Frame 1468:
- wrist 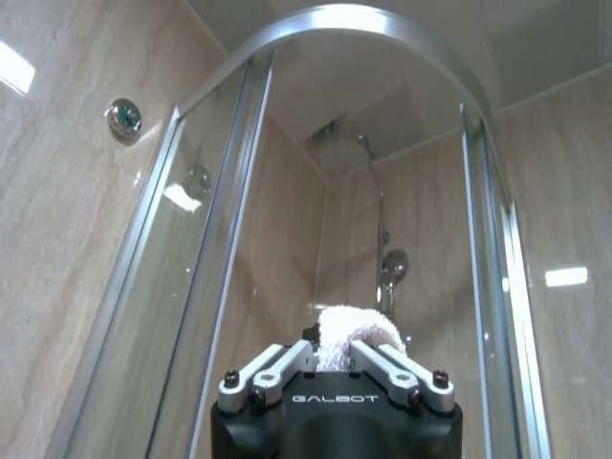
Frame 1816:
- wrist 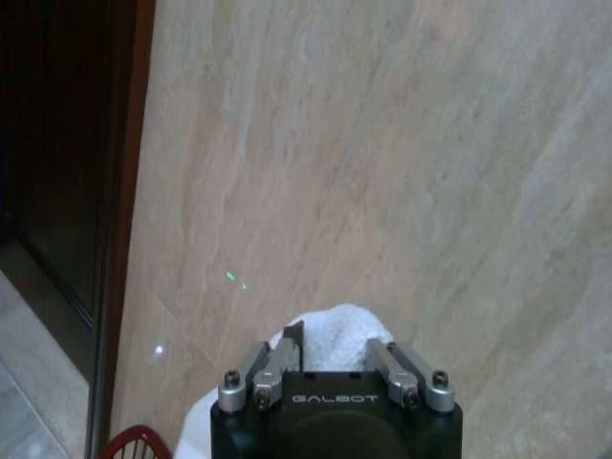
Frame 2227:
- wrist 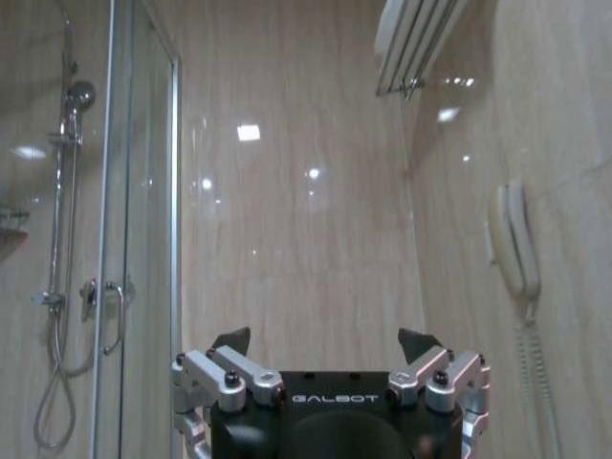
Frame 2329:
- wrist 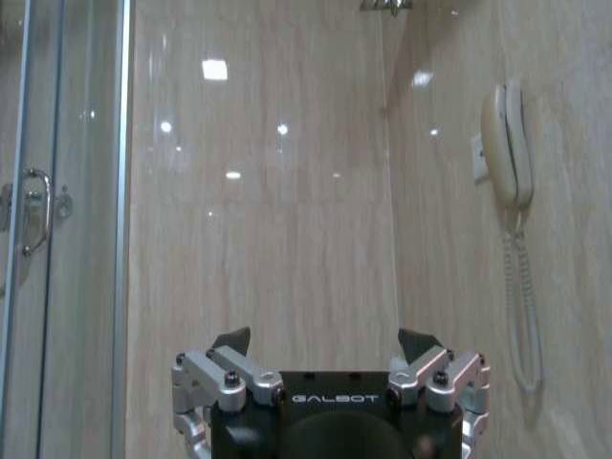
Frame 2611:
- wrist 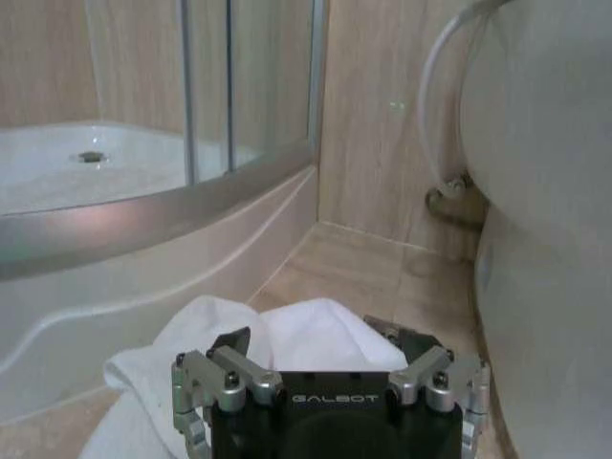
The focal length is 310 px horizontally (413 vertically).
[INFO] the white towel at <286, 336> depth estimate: 18.7 inches.
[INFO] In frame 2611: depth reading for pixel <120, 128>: 40.0 inches.
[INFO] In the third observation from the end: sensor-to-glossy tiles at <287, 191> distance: 55.2 inches.
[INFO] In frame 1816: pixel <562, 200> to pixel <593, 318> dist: 2.5 inches.
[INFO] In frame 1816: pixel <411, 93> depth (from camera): 8.6 inches.
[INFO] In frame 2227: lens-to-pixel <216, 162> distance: 55.4 inches.
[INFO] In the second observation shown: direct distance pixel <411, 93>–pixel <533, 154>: 3.3 inches.
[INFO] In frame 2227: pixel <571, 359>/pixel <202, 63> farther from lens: Pixel <202, 63>.
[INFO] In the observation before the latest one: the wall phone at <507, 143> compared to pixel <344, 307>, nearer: The wall phone at <507, 143>.
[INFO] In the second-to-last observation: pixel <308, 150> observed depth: 50.6 inches.
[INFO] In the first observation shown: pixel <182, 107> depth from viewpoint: 40.4 inches.
